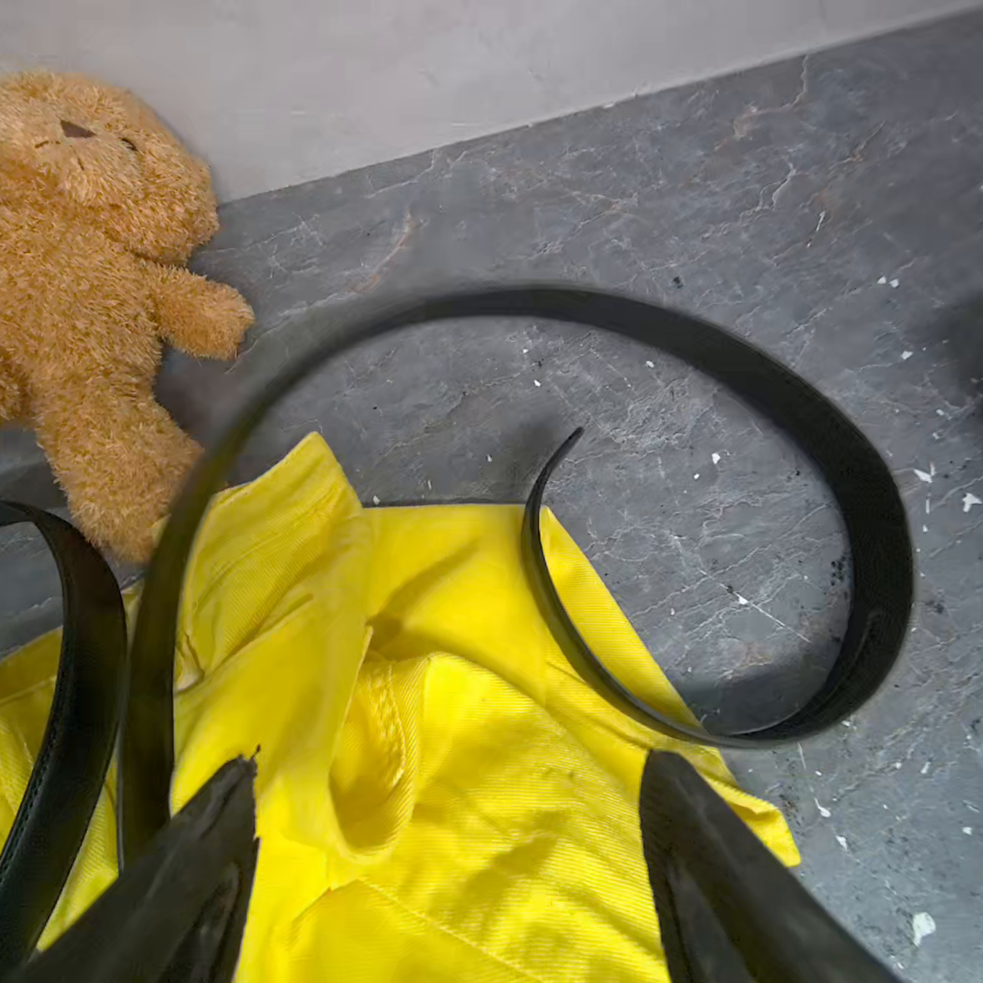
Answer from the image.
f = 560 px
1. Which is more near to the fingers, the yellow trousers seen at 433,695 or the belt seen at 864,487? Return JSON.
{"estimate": "yellow trousers"}
